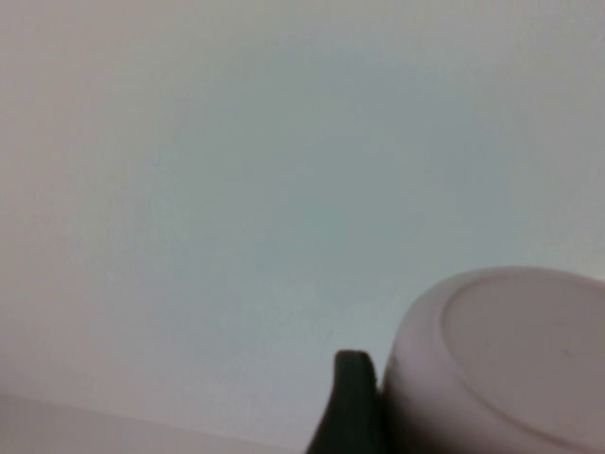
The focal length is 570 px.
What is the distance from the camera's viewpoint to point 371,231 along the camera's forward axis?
1.870 feet

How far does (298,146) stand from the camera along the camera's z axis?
530mm

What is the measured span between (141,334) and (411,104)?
0.41 meters

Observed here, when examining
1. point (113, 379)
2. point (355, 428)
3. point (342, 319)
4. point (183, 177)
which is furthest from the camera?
point (113, 379)

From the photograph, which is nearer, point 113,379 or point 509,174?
point 509,174

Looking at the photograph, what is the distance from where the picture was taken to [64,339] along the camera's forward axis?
70.0 centimetres

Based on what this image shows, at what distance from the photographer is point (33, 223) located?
2.012ft

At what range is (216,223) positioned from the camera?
23.11 inches

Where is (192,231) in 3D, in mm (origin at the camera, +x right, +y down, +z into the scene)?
(-107, -4, 595)

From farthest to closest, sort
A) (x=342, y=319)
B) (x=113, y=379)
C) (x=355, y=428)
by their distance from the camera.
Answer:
(x=113, y=379) > (x=342, y=319) > (x=355, y=428)

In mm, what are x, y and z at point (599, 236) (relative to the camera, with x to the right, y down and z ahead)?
(289, 2, 547)

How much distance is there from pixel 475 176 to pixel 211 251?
0.905 ft

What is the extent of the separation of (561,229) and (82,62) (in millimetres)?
467

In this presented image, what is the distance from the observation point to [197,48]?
50.0 cm

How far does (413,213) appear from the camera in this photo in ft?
1.81

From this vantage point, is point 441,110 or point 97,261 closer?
point 441,110

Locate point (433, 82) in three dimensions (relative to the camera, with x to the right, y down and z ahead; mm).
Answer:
(118, -130, 489)

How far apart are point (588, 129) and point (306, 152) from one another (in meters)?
0.24

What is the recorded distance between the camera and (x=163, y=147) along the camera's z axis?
1.799ft

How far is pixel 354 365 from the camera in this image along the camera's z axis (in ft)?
0.35

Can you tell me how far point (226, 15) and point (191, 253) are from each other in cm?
24.6

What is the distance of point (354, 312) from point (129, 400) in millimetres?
329
